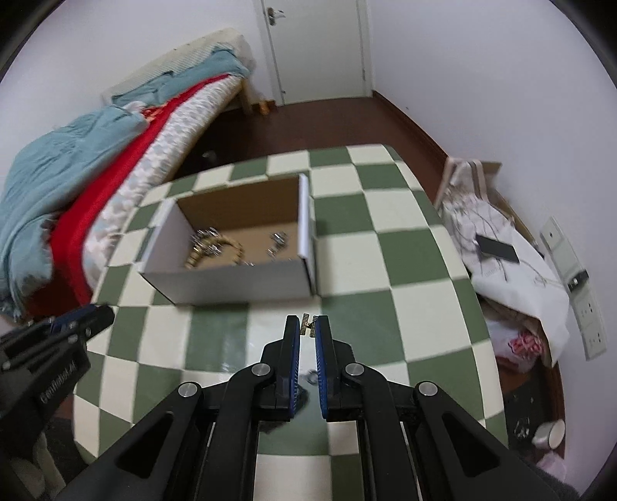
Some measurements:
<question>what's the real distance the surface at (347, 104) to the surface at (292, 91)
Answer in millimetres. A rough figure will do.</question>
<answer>roughly 527 mm</answer>
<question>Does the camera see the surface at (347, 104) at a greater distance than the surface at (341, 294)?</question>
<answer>yep</answer>
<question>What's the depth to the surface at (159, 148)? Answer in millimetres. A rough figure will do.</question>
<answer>roughly 599 mm</answer>
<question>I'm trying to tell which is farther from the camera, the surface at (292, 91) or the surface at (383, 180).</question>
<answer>the surface at (292, 91)</answer>
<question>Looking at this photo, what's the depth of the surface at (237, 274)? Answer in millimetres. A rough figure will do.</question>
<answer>roughly 206 mm</answer>
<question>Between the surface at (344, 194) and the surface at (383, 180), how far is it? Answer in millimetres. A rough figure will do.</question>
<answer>roughly 73 mm</answer>
